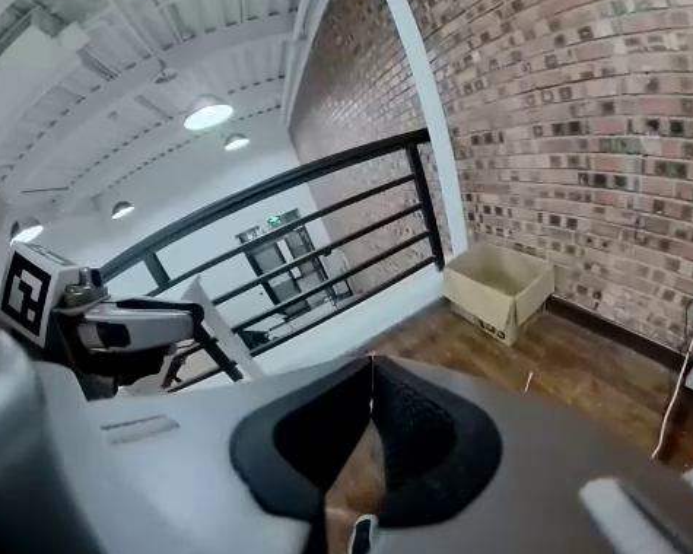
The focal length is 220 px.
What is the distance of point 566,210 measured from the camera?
0.583 m

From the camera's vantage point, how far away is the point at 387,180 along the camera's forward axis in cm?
182.6

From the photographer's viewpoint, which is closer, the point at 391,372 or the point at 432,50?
the point at 391,372

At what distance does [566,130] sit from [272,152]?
226.10 inches

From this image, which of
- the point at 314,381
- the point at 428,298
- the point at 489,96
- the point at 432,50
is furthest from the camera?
the point at 428,298

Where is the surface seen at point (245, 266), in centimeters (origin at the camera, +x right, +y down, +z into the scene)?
(-215.7, -20.3, 459.3)

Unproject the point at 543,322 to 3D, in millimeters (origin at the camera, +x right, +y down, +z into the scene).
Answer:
(935, 253, 816)

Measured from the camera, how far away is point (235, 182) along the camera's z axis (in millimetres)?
4863

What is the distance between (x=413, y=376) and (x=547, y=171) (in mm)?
999

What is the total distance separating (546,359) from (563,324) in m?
0.242

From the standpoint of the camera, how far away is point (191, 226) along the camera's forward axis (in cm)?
87.7

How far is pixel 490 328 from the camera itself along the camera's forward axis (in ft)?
2.893

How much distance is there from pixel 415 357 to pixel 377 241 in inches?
78.58

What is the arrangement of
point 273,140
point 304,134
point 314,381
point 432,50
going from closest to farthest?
point 314,381, point 432,50, point 304,134, point 273,140

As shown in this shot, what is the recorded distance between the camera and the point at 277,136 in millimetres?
4744

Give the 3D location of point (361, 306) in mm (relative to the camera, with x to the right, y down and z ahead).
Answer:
(88, 186, 1364)

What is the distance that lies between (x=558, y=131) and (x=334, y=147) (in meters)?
2.659

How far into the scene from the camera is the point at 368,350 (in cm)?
115.9

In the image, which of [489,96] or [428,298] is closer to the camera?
[489,96]

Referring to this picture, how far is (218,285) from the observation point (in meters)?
4.381

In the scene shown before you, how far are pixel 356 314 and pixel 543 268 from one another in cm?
101.9

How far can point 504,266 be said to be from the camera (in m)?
0.993
